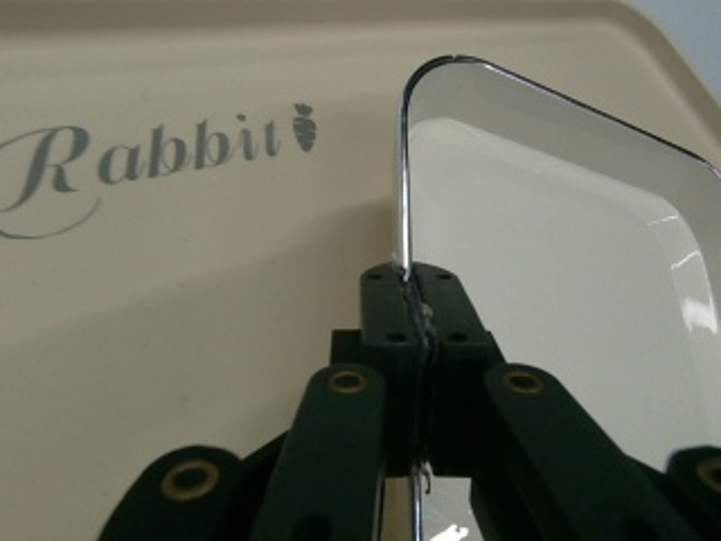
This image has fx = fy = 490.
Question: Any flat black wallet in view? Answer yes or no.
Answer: no

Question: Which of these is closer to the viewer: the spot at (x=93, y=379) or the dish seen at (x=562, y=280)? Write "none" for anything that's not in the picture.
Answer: the spot at (x=93, y=379)

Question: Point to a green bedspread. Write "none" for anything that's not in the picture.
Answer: none

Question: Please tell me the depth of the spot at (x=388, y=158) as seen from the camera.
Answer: 7.3 inches

